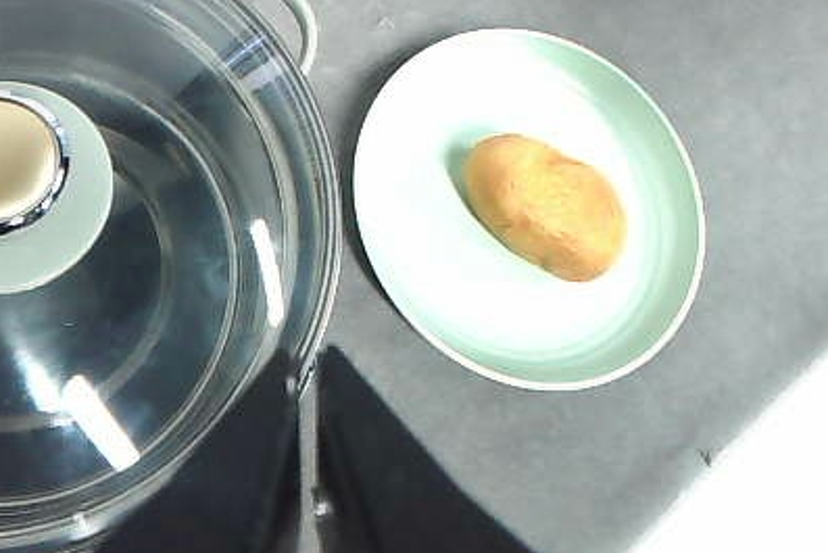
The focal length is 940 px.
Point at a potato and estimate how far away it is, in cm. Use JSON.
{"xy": [551, 205], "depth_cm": 48.9}
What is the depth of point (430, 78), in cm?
54.7
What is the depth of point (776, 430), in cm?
52.9
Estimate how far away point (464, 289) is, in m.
0.520
